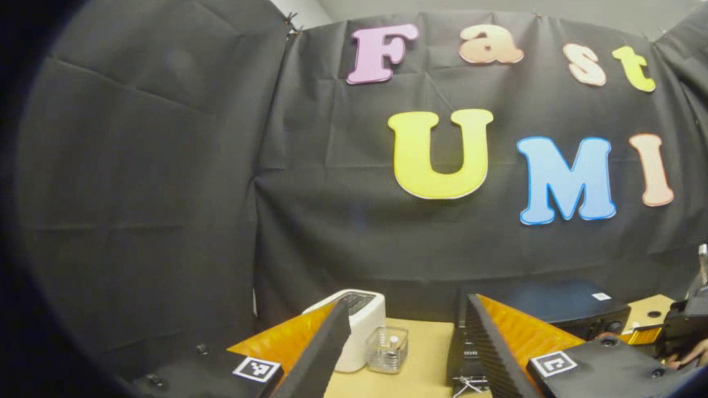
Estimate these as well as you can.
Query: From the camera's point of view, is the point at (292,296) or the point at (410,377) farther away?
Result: The point at (292,296)
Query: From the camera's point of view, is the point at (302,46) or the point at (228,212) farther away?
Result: The point at (302,46)
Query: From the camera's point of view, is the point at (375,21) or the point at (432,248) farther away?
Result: The point at (375,21)
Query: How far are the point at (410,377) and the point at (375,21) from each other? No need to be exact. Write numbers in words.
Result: One hundred fifty-five centimetres
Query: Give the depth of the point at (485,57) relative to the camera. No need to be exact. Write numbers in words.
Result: Seventy-nine centimetres
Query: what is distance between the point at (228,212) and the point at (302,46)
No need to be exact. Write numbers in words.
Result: Ninety-five centimetres
